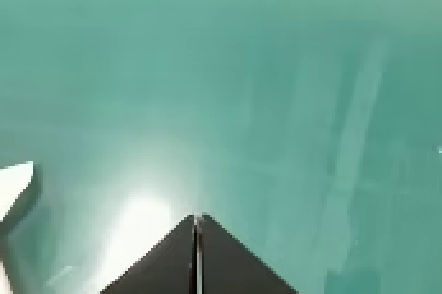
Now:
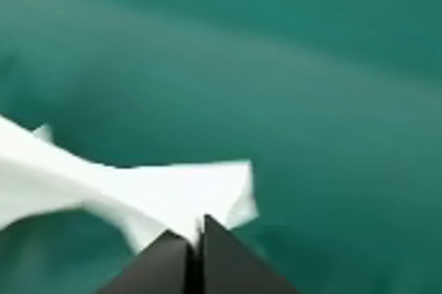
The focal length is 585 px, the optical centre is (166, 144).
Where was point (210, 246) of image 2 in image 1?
on the gripper
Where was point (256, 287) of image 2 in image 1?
on the gripper
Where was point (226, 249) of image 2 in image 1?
on the gripper
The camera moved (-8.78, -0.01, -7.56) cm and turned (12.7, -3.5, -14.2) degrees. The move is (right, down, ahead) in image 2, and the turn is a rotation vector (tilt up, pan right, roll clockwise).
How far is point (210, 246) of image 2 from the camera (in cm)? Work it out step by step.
Match in image 1: it moves with the camera, so can't triangulate
Depth ≈ 14.5 cm
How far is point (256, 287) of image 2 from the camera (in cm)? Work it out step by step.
Match in image 1: it moves with the camera, so can't triangulate
Depth ≈ 12.1 cm
